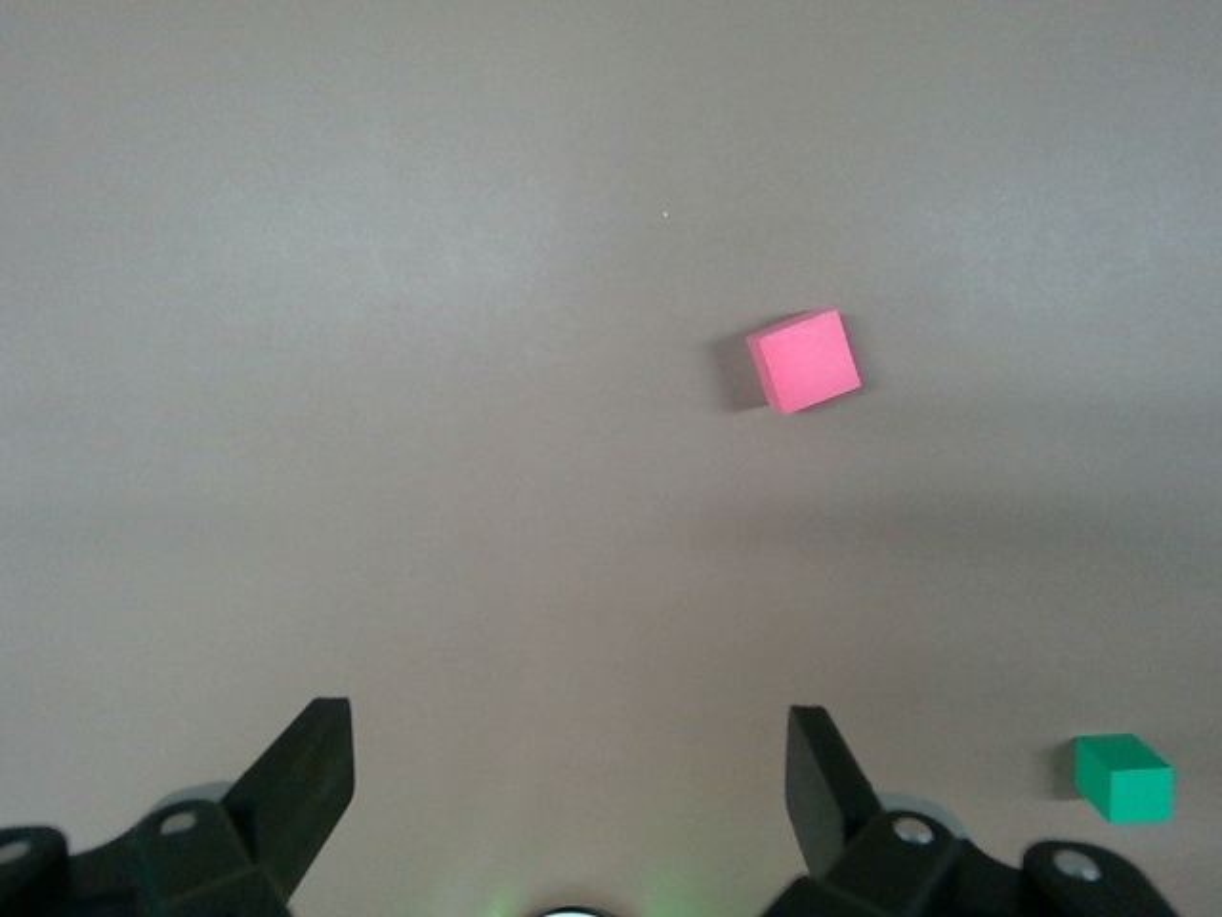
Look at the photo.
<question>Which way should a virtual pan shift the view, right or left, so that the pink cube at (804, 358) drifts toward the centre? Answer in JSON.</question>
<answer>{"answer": "right"}</answer>
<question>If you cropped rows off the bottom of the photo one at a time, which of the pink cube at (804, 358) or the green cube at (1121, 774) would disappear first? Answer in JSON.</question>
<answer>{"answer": "the green cube"}</answer>
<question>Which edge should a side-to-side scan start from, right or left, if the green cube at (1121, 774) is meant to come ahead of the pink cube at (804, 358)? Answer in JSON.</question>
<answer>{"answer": "right"}</answer>
